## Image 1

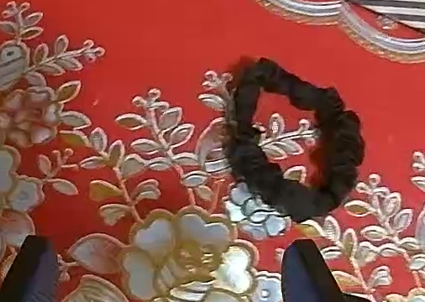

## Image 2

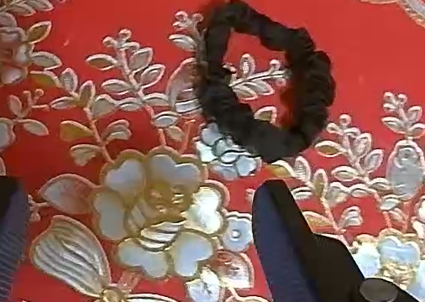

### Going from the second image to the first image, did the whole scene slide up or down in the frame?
down

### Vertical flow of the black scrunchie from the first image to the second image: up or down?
up

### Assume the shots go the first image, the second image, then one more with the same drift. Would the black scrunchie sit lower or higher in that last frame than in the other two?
higher

